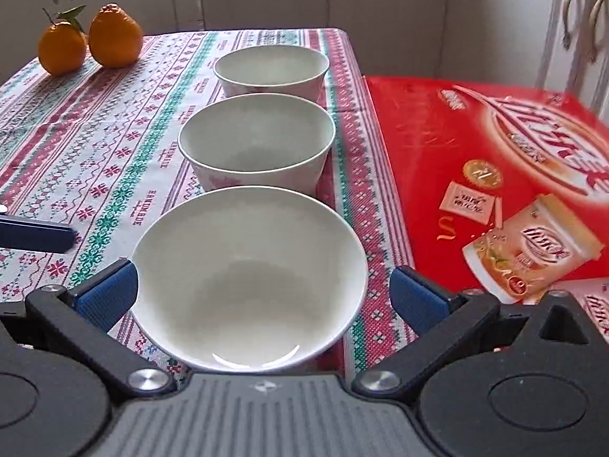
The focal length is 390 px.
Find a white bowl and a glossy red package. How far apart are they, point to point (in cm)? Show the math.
White bowl: pixel (273, 140), depth ≈ 31.4 cm
Glossy red package: pixel (531, 150), depth ≈ 33.6 cm
Gap across the image ≈ 26.7 cm
Depth gap = 33.6 − 31.4 = 2.2 cm
Straight-line distance = √(gap across the image² + depth gap²) = √(26.7² + 2.2²) = 26.8 cm
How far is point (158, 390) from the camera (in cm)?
5.3
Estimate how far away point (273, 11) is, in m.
1.106
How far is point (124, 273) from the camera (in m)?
0.119
